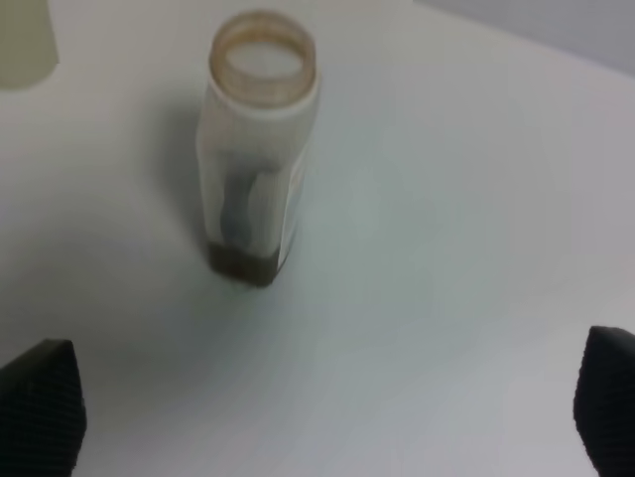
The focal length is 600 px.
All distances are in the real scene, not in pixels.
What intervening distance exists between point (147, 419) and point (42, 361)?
205mm

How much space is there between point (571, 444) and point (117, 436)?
232 mm

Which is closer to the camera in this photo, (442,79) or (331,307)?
(331,307)

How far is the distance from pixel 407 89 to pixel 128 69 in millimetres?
191

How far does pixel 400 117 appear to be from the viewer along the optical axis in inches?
16.17

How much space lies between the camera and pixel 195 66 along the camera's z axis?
409mm

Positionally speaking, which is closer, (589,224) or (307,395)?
(307,395)

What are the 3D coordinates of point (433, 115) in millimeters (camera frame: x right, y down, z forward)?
(82, -87, 416)

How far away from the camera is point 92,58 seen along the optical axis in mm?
401

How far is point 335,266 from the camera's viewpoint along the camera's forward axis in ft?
1.152

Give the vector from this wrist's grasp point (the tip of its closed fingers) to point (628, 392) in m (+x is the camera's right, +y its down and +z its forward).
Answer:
(0.050, -0.004, -0.014)

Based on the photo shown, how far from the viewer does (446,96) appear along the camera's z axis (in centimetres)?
42.5

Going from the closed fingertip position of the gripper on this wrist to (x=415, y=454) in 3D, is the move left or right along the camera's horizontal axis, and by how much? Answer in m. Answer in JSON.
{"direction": "right", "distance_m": 0.046}

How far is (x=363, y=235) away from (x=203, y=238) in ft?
0.314

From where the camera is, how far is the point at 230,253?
12.05 inches

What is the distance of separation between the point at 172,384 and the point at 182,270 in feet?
0.212

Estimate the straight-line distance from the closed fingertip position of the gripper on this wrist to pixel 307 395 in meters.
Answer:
0.198

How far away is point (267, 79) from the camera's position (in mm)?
209

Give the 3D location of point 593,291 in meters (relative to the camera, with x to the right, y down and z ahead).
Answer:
(0.169, 0.030, 0.365)

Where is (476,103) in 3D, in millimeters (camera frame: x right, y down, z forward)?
(114, -98, 425)

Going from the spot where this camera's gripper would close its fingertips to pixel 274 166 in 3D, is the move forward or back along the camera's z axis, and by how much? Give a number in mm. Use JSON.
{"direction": "forward", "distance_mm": 113}

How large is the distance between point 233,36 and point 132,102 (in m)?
0.191

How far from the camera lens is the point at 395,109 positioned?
414 mm

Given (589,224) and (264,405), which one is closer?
(264,405)

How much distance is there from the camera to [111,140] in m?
0.374
